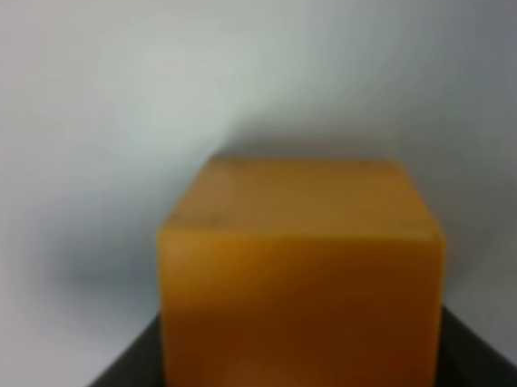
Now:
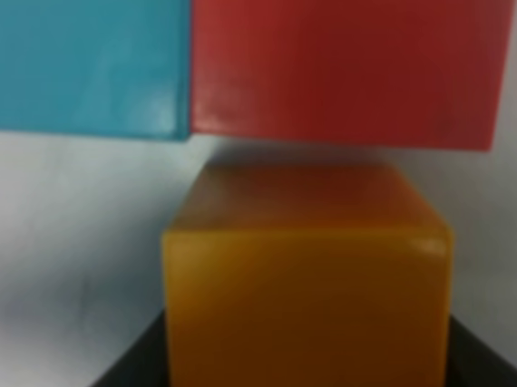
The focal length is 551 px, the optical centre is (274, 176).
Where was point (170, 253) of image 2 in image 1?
moved
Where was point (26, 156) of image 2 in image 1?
out of view
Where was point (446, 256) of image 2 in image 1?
moved
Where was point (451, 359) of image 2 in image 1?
on the gripper
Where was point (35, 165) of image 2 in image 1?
out of view
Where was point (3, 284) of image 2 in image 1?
out of view
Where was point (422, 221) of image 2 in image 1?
moved
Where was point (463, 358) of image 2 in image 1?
on the gripper
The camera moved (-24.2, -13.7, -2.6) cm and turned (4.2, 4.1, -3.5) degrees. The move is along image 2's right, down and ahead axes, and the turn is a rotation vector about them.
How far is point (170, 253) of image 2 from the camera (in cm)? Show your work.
Same point in image 1: it moved, so can't triangulate
Depth: about 8.7 cm
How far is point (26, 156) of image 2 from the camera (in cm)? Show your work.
Same point in image 1: out of view, so can't triangulate
Depth: about 12.0 cm
